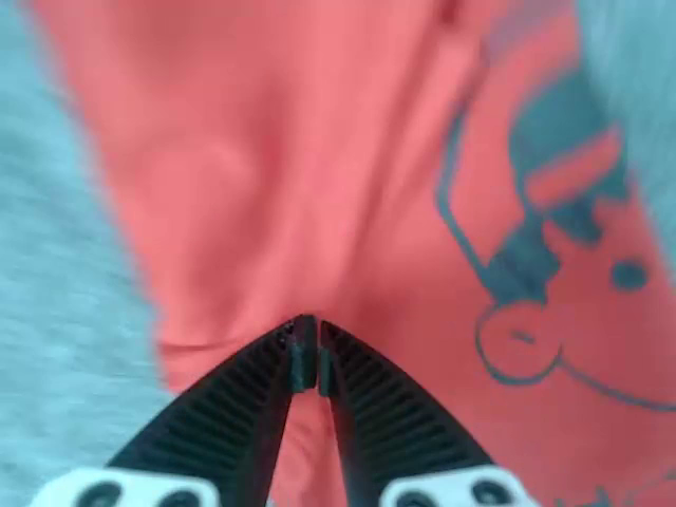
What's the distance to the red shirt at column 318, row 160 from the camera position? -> About 5.2 in
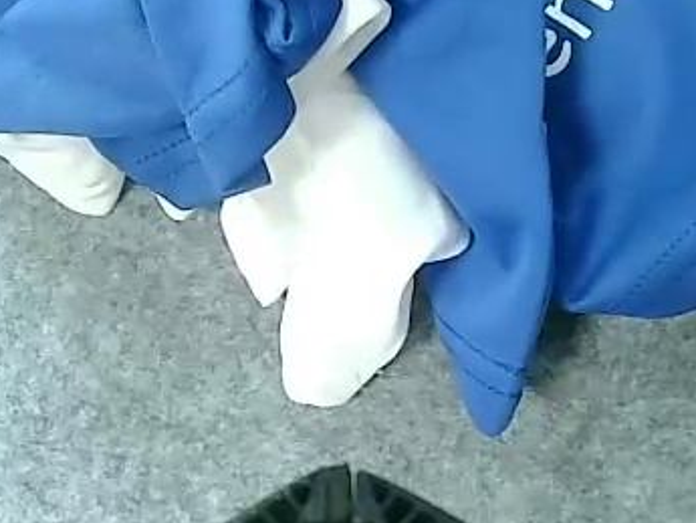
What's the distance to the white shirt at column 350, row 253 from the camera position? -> About 9.1 in
